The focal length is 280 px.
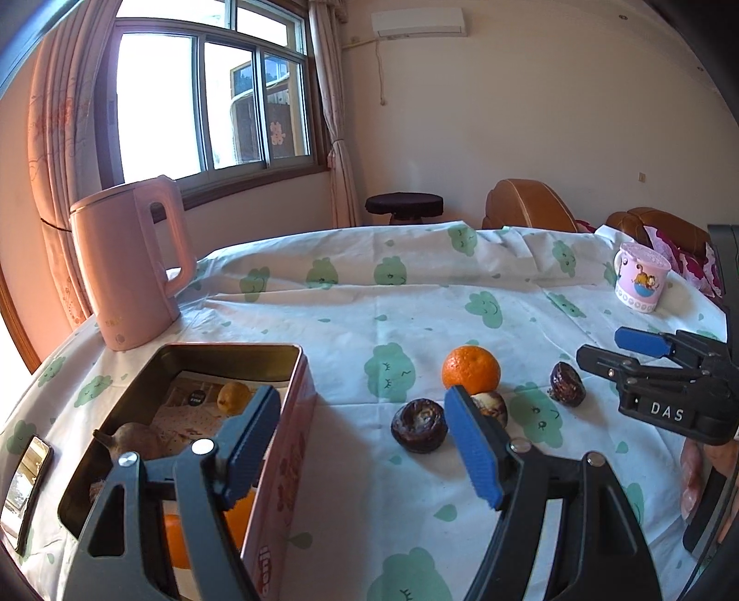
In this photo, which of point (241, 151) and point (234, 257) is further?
point (241, 151)

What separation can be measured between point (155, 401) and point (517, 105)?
8.876ft

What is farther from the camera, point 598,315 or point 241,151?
point 241,151

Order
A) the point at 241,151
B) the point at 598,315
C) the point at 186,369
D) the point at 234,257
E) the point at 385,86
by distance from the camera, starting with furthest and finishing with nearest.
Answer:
the point at 385,86 > the point at 241,151 > the point at 234,257 > the point at 598,315 > the point at 186,369

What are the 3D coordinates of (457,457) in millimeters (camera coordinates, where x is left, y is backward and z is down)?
(-63, -163, 93)

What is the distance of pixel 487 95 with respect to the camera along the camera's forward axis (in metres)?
1.619

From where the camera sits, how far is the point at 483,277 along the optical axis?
0.360m

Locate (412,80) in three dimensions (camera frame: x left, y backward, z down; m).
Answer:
(-0.434, -1.750, -2.000)

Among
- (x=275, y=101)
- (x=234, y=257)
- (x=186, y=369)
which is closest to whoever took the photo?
(x=186, y=369)

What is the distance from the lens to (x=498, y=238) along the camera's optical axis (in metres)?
0.381

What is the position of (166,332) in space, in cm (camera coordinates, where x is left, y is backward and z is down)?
(27.1, -32.4, 2.2)

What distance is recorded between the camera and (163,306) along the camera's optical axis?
326mm

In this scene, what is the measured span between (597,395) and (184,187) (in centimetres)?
149.7

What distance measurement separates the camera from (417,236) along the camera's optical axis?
0.389 metres

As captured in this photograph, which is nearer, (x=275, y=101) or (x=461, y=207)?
(x=275, y=101)

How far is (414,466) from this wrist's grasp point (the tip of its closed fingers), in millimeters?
77

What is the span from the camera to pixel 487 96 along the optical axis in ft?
5.338

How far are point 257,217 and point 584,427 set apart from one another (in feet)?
5.447

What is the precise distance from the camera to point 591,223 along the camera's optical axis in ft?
5.944

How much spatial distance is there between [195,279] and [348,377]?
31.5 cm

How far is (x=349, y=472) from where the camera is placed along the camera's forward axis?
16.2 cm

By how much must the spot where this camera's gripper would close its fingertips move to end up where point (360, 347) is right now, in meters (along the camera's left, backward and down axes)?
(0.001, -0.139, -0.005)

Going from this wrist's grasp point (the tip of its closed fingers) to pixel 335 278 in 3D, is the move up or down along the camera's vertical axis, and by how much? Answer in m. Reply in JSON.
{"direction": "up", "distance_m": 0.086}

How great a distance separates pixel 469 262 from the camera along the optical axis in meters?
0.368

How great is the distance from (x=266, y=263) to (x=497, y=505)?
0.394 metres

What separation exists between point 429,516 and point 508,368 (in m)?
0.150

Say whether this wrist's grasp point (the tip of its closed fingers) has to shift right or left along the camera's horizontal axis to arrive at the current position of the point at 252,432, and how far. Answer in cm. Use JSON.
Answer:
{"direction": "left", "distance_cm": 3.5}
